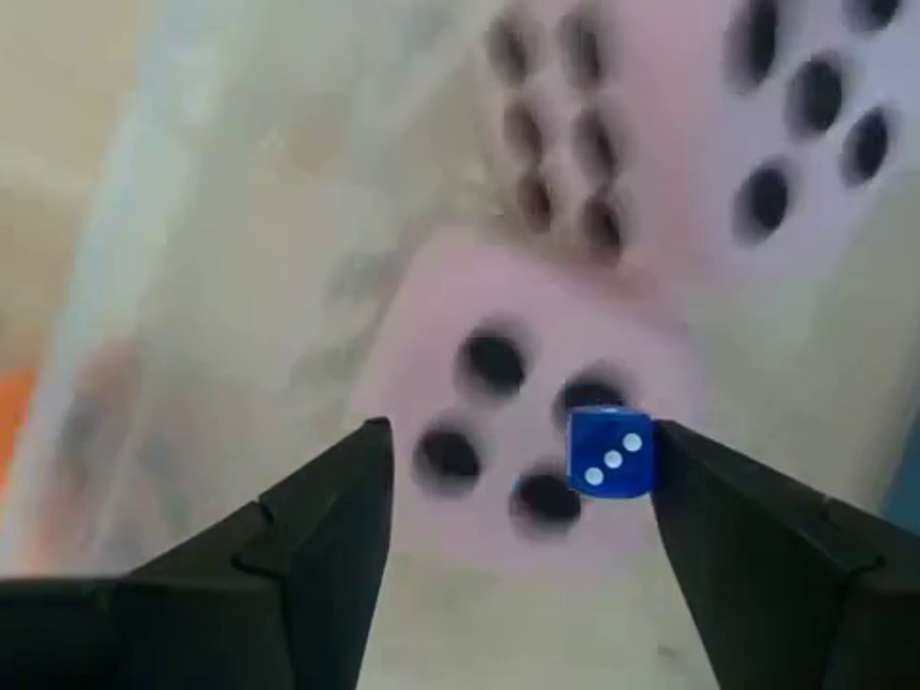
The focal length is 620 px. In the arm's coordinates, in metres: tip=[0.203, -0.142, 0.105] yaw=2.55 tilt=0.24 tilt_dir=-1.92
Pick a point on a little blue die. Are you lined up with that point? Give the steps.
Little blue die: at (610, 457)
Spot straight below the gripper: (520, 355)
Error right in the image ≈ 0.014 m
Error up in the image ≈ -0.001 m
Image right, in the arm's axes = (cos(yaw), sin(yaw)) = (cos(2.55), sin(2.55)) = (-0.830, 0.558)
Image up, in the arm's axes = (-sin(yaw), cos(yaw)) = (-0.558, -0.830)
Move = error right × image right + error up × image up = 0.014 × (-0.830, 0.558) + (-0.001) × (-0.558, -0.830) = (-0.011, 0.009) m
Goal = tip + move = (0.203, -0.142) + (-0.011, 0.009) = (0.192, -0.133) m
Length of the move = √((-0.011)² + 0.009²) = 0.014 m
Lined up (within 0.02 m)? 0.014 < 0.02, so yes
